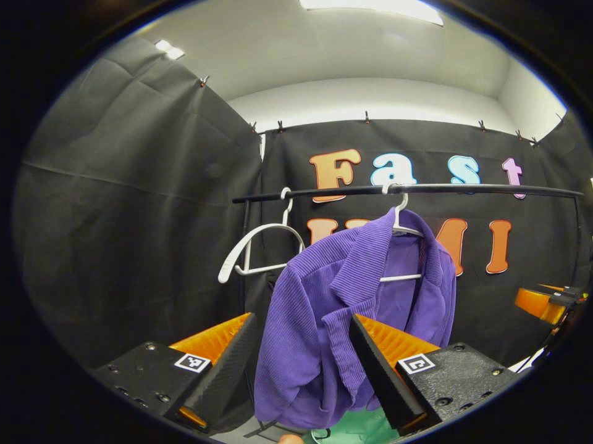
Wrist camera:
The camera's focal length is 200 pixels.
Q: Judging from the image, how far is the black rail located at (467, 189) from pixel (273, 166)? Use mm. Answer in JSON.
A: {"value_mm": 979}
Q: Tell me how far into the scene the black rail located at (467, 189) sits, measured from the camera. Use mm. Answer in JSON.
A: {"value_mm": 249}
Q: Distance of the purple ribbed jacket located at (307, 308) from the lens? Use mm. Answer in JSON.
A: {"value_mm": 241}
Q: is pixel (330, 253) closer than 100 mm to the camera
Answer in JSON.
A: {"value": false}
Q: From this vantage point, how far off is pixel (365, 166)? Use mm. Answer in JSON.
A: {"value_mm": 919}
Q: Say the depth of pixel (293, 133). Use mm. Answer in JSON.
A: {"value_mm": 1070}
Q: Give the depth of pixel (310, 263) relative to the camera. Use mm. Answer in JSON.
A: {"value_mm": 267}
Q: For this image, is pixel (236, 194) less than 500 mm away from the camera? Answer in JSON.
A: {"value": false}
